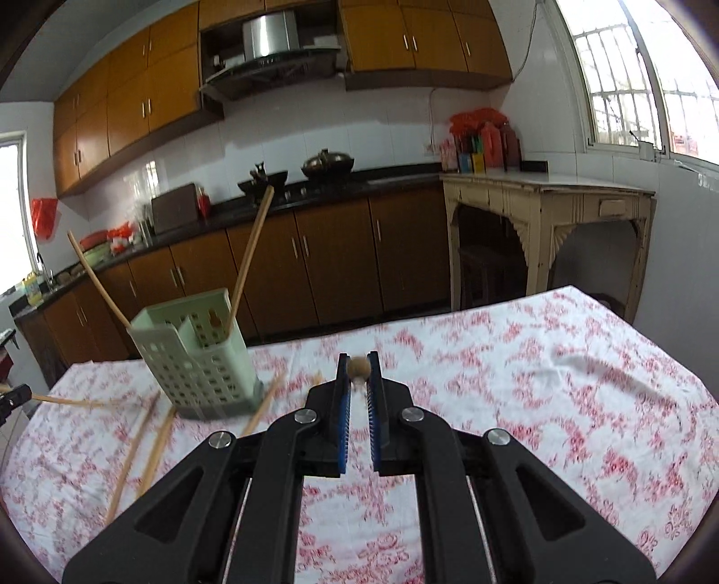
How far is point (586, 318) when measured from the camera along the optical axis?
35.4cm

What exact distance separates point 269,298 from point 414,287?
82.8cm

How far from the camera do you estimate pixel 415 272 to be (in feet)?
5.039

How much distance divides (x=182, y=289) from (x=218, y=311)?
4.592 feet

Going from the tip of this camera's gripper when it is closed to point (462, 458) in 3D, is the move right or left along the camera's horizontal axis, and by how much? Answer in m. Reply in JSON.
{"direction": "right", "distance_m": 0.028}

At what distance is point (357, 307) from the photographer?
62.51 inches

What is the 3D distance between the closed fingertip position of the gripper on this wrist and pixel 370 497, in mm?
154

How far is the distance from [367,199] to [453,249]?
51.7 cm

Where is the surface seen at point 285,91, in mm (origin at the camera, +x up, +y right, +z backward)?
(1386, -511, -1509)

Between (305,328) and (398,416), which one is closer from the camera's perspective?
(398,416)

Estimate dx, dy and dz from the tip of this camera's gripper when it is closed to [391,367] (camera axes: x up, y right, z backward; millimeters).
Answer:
(-63, 41, -225)

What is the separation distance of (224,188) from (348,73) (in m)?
1.156

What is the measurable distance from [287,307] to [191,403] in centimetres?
127.0

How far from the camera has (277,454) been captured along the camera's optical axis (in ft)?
0.200

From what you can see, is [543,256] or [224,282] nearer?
[543,256]

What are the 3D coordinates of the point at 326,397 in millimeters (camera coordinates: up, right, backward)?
(-37, -11, -91)

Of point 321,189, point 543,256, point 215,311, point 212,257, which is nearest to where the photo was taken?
point 215,311

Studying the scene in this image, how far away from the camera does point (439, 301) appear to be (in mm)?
1642

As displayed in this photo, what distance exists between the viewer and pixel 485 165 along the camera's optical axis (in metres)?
1.583

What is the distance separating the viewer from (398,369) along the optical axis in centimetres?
34.7

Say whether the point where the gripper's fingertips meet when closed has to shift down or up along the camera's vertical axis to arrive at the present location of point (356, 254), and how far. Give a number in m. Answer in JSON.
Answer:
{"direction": "up", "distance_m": 0.229}

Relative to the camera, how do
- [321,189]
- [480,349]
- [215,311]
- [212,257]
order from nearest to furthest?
[215,311] → [480,349] → [212,257] → [321,189]

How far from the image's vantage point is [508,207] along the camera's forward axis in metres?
0.767

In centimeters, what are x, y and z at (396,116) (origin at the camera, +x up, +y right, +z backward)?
(123.5, 25.9, -166.0)

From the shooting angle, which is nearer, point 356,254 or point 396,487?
point 396,487

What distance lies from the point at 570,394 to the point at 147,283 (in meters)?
1.909

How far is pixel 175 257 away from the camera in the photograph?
131.5cm
